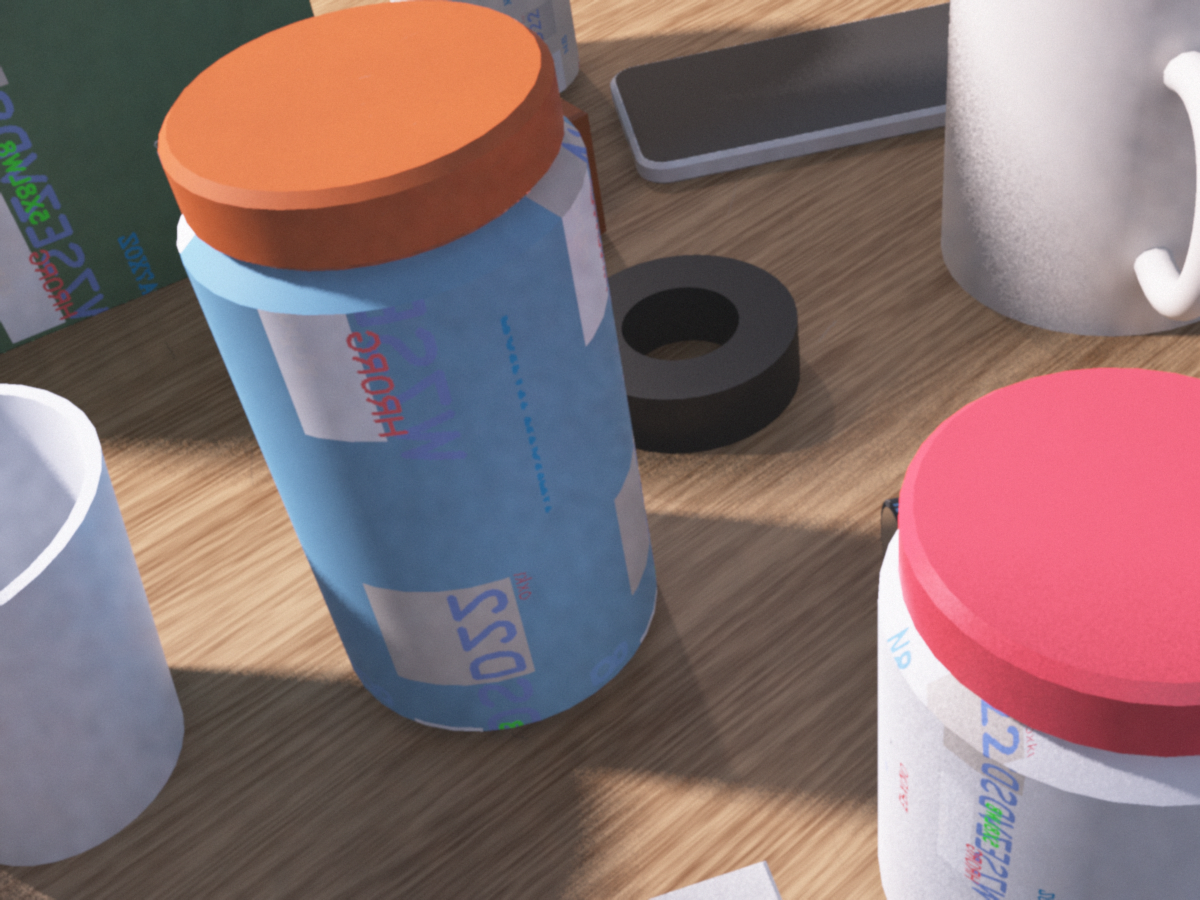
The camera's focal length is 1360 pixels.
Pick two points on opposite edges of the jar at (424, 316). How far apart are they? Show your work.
True size ≈ 14.9 cm
Opposite edges: (316, 16), (566, 709)
Apparent size = √((566 − 316)² + (709 − 16)²) = 737 px
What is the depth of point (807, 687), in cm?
29.8
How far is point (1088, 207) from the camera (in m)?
0.344
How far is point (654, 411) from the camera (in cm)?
34.9
